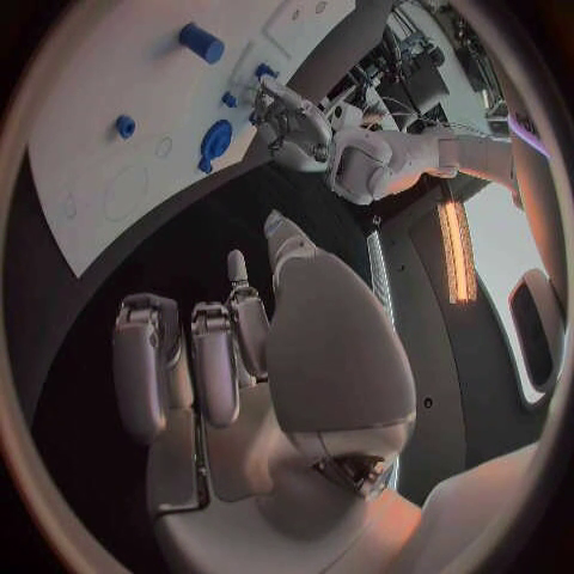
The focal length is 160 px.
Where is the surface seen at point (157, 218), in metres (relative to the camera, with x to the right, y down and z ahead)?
(-0.221, -0.097, 0.222)

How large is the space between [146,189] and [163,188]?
35mm

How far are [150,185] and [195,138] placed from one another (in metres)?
0.081

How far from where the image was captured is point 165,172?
0.163 m

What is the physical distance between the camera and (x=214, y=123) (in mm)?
178

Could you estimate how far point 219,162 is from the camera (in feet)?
0.911

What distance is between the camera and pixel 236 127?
0.756 ft

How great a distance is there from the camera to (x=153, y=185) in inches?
6.21

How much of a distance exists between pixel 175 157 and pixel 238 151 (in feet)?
0.634

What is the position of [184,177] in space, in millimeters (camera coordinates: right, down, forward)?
(-161, -144, 212)

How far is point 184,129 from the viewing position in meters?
0.140

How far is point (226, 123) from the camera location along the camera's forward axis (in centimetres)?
19.0

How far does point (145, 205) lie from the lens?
164 millimetres

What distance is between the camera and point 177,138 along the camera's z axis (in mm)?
139

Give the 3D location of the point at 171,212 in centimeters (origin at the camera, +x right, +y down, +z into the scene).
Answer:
(-21.6, -11.7, 25.6)
